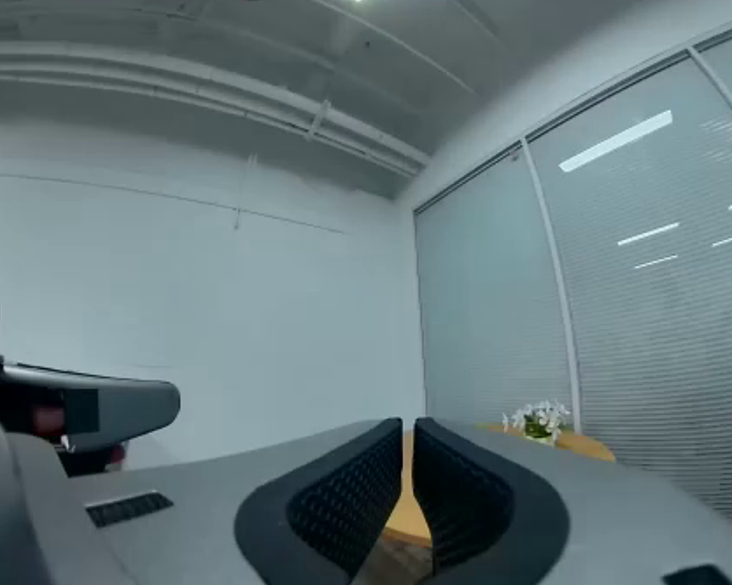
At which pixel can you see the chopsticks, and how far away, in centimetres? not in the image
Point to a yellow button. not found
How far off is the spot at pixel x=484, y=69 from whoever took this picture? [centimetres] 158 cm
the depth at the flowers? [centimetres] 72 cm
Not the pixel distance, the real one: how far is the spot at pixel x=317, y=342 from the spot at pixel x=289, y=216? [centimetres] 91 cm
